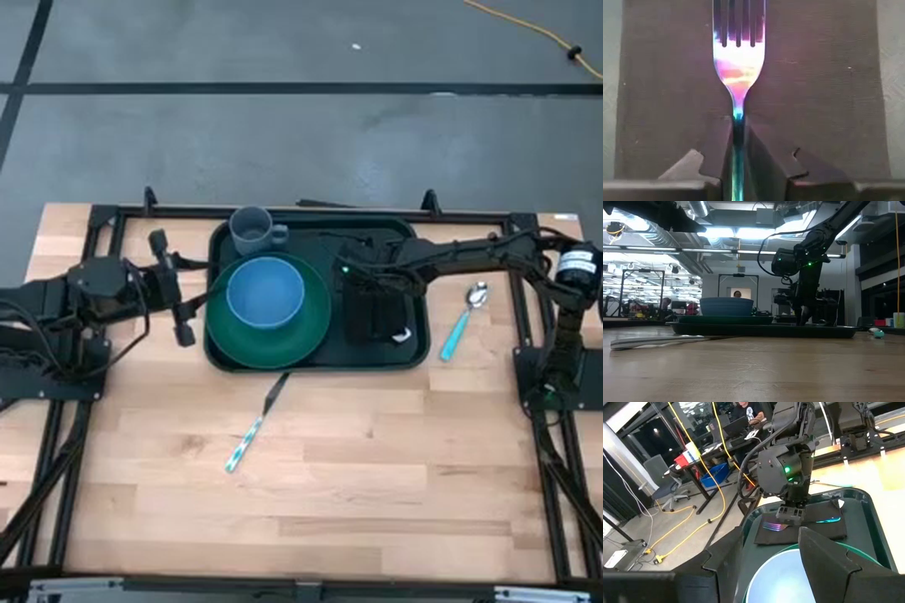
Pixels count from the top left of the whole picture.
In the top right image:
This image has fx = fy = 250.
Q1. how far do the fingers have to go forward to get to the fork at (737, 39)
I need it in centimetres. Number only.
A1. 2.1

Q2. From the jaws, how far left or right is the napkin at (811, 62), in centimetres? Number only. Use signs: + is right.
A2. 3.3

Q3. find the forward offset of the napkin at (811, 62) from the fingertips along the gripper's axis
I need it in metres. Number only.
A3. 0.018

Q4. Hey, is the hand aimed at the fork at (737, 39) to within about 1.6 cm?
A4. no

